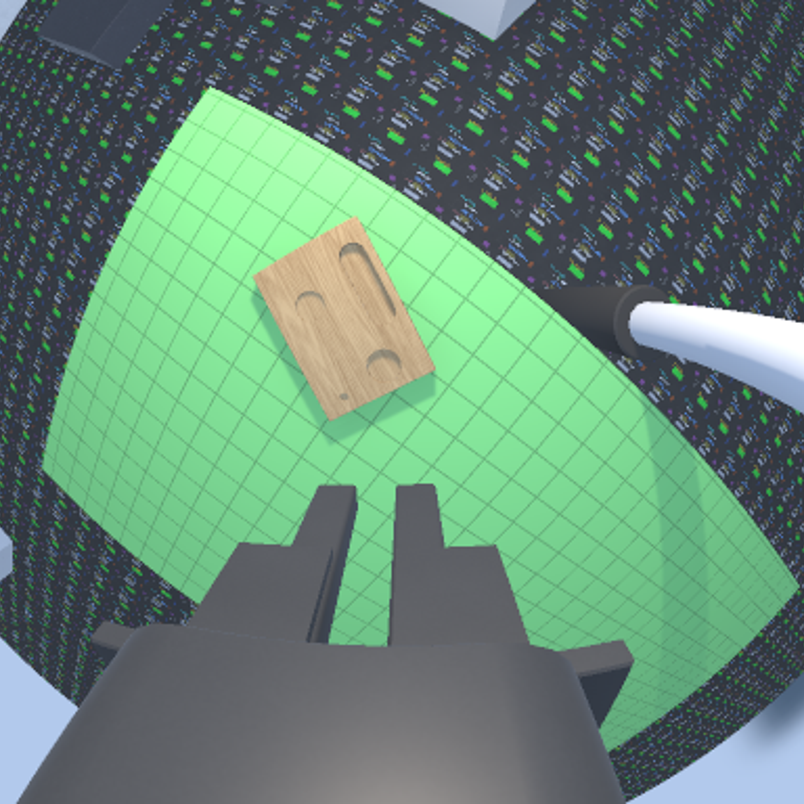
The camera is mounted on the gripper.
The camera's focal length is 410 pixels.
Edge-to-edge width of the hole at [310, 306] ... 33 millimeters
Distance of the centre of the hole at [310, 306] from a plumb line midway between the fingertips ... 119 millimeters
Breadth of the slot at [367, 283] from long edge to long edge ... 29 millimeters
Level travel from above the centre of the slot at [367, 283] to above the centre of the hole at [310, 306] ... 66 millimeters
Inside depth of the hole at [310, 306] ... 4 millimeters
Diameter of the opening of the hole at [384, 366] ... 37 millimeters
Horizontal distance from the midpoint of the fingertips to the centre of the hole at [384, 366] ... 28 millimeters
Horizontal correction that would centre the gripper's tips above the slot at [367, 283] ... 88 millimeters
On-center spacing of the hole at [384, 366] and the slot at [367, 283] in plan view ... 89 millimeters
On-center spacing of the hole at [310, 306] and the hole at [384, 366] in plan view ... 102 millimeters
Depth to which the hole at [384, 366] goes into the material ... 7 millimeters
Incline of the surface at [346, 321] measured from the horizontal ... 0 degrees
